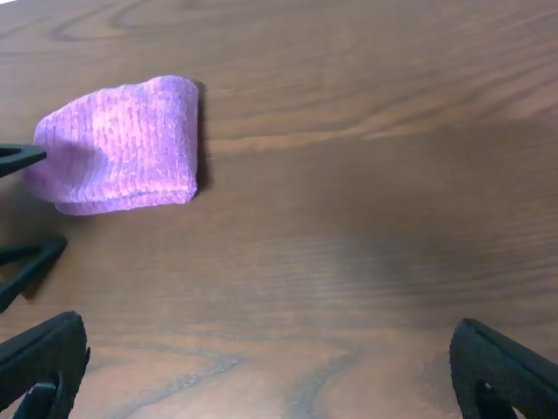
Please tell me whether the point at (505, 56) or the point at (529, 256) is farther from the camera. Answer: The point at (505, 56)
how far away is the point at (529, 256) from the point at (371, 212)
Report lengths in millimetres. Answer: Around 113 mm
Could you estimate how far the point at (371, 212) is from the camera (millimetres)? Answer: Around 307 mm
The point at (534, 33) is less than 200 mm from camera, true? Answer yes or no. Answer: No
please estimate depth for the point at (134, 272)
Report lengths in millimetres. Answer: Around 322 mm
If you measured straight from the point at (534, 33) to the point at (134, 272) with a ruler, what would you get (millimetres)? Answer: Around 424 mm
